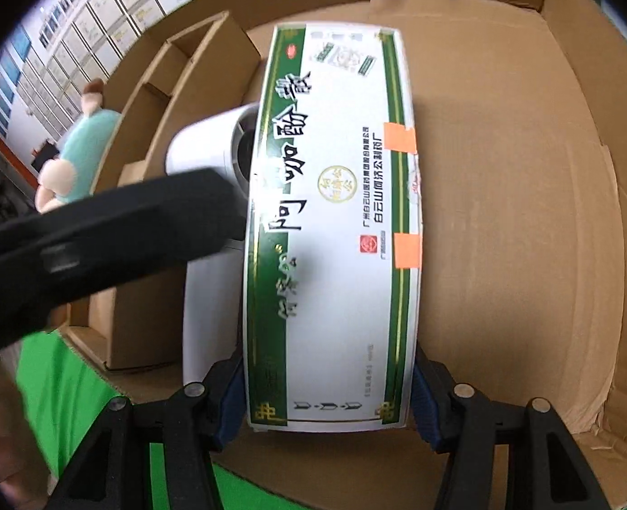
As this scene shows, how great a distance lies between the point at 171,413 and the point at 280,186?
84 millimetres

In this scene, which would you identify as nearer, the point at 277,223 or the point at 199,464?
the point at 199,464

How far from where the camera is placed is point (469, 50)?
0.14 m

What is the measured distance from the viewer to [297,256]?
9.7cm

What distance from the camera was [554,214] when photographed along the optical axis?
0.331 ft

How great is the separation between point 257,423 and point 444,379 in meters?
0.07

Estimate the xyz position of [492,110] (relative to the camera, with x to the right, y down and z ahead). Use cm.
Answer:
(10.4, -8.6, 12.3)

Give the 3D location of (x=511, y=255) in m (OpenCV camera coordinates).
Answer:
(0.094, 0.000, 0.108)

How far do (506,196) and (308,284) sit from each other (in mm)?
108

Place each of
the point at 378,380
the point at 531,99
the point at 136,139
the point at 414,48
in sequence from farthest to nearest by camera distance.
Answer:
the point at 136,139
the point at 414,48
the point at 531,99
the point at 378,380

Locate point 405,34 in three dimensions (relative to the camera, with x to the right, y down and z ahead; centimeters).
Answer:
(6.9, -17.2, 15.7)

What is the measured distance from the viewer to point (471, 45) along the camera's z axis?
13.5cm

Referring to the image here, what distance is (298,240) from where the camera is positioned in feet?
0.32

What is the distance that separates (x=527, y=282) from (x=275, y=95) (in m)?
0.14

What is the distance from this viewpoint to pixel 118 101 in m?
0.25

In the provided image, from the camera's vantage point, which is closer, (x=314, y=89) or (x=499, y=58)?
(x=314, y=89)

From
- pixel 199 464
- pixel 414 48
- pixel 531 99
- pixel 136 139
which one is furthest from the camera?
pixel 136 139

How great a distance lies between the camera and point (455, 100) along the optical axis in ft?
0.44

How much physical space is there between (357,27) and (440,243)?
11.9 cm

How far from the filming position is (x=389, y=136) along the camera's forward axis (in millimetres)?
99

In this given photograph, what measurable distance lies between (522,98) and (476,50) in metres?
0.05

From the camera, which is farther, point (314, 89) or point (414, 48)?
point (414, 48)

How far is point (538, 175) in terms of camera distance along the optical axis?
107 millimetres
